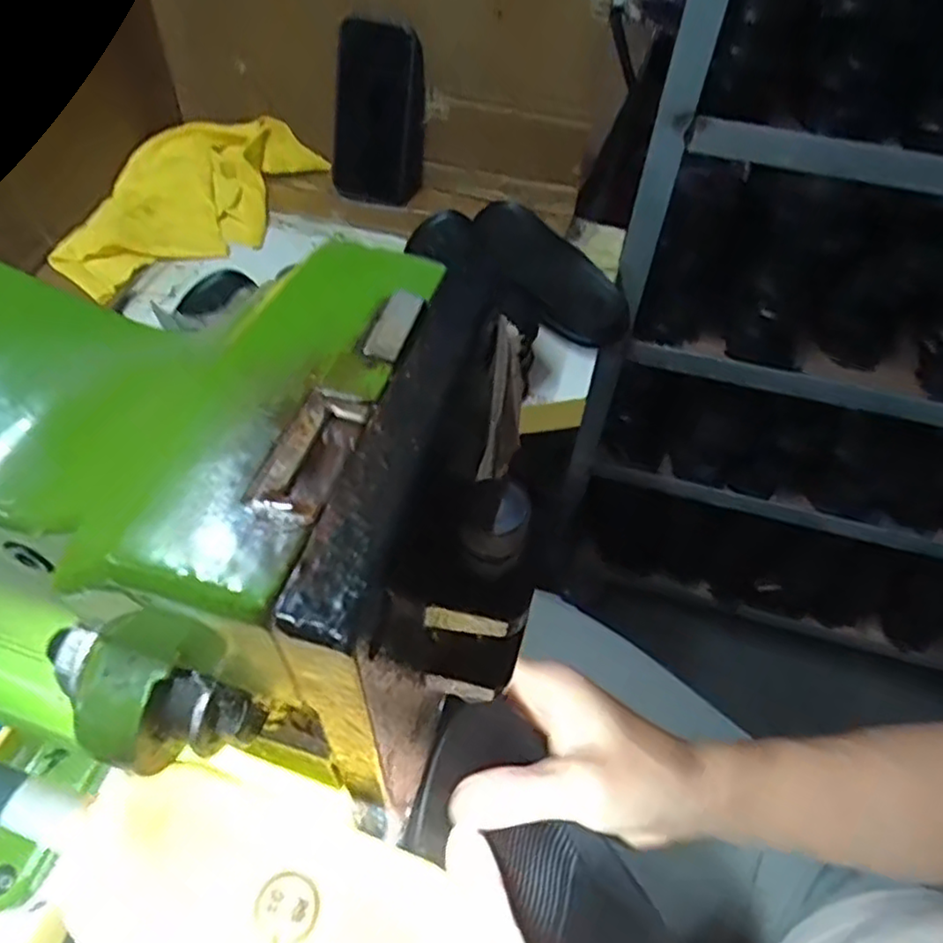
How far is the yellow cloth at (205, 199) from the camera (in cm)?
73.1
